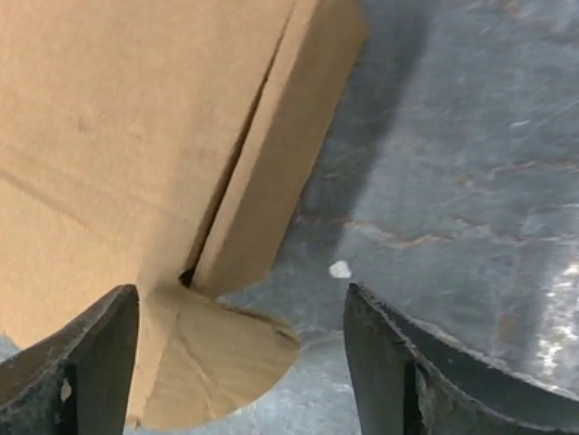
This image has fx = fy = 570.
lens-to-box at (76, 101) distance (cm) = 16
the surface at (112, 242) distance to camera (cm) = 16
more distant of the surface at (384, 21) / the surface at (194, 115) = surface at (384, 21)
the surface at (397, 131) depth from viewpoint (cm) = 19
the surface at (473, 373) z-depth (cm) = 9
